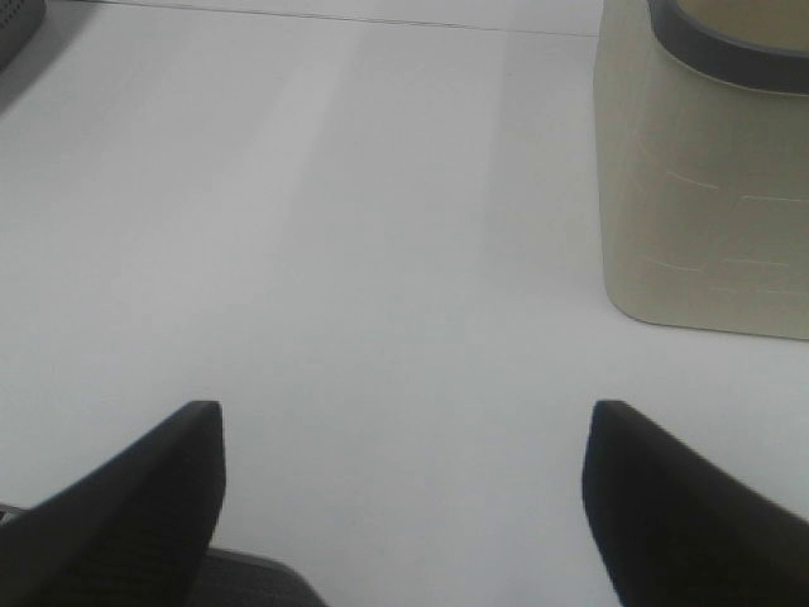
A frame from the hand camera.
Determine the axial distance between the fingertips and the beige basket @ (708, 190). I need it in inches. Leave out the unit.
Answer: 8.6
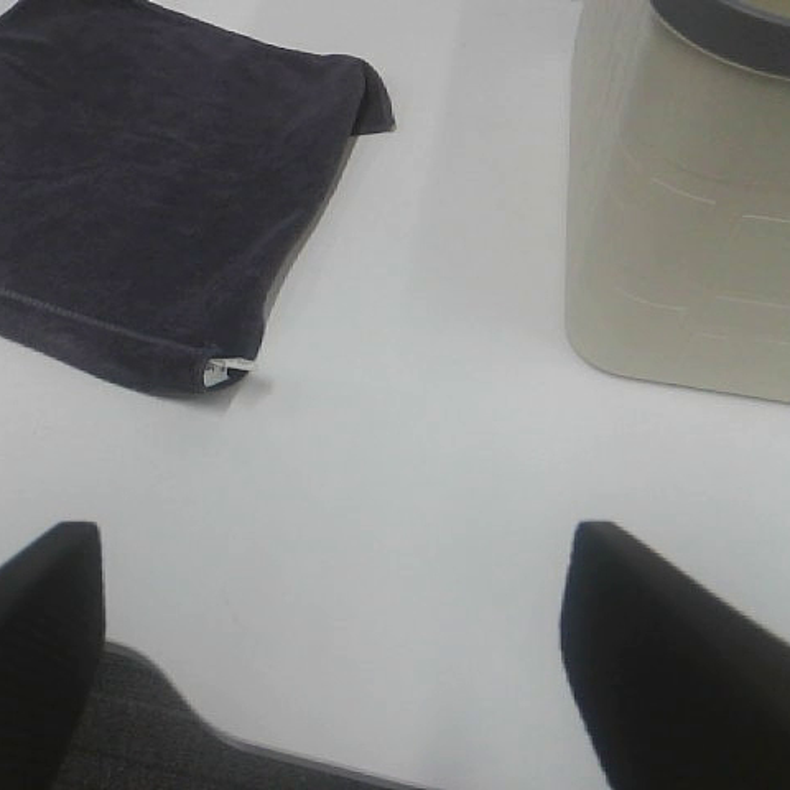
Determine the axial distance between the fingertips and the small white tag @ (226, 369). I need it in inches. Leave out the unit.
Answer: 11.6
